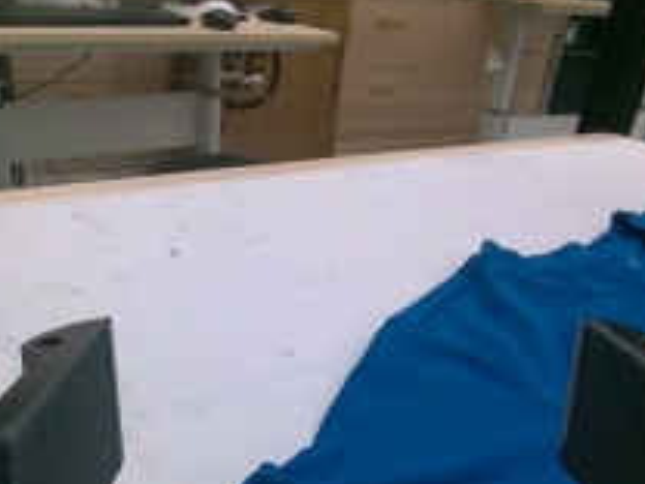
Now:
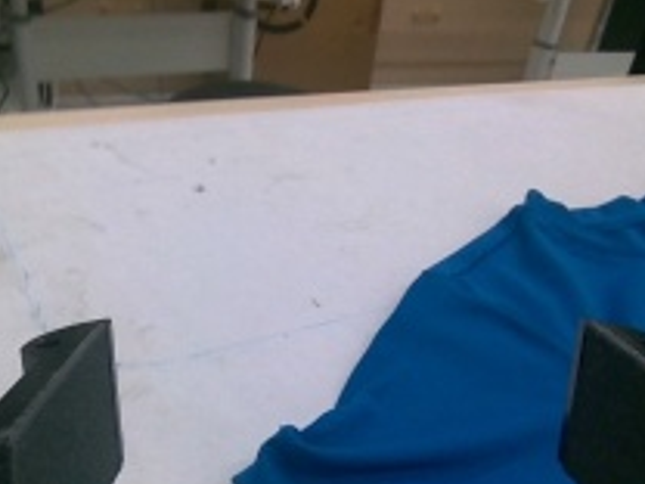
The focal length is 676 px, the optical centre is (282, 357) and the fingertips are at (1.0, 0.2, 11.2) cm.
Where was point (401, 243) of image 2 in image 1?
[367, 294]
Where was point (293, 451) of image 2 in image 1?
out of view
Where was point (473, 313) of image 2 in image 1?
[438, 354]
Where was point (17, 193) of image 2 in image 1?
out of view
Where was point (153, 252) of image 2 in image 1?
[132, 312]
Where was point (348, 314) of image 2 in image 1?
[320, 361]
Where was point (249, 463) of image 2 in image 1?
out of view
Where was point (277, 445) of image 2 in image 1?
[258, 481]
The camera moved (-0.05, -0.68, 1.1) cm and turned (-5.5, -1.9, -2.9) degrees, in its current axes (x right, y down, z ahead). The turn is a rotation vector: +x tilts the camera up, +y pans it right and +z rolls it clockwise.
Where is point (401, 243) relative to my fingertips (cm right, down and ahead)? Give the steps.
Match in image 1: (367, 294)
Lens distortion: small
Without the rotation = (367, 294) rotated by (5.5, 1.9, 2.9) degrees = (396, 232)
Parallax in y = 232 − 243 = -11 px
Pixels from centre = 232 − 357 = -125 px
Depth = (focal length × move down − pixels from centre × move ahead) ÷ parallax = (676 × (-0.68) − (-125) × 1.1) ÷ (-11) = (-459.68 − (-137.5)) ÷ (-11) = -322.18 ÷ (-11) = 29.3 cm
Right of the camera = (x − centre x) × depth ÷ focal length = (401 − 282) × 29.3 ÷ 676 = 5.2 cm
Down from the camera = (y − centre y) × depth ÷ focal length = (243 − 357) × 29.3 ÷ 676 = -4.9 cm
From the fingertips = (right, down, depth) − fingertips = (5.2, -4.9, 29.3) − (1.0, 0.2, 11.2) = (4.2, -5.1, 18.1) cm
Between the fingers? no
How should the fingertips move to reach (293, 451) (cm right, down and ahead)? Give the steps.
Match in image 1: out of view, so can't triangulate
Depth by eye ≈ 16.9 cm
Right of the camera = (x − centre x) × depth ÷ focal length = (293 − 282) × 16.9 ÷ 676 = 0.3 cm
Down from the camera = (y − centre y) × depth ÷ focal length = (451 − 357) × 16.9 ÷ 676 = 2.3 cm
From the fingertips = (right, down, depth) − fingertips = (0.3, 2.3, 16.9) − (1.0, 0.2, 11.2) = (-0.7, 2.1, 5.7) cm
Between the fingers? no
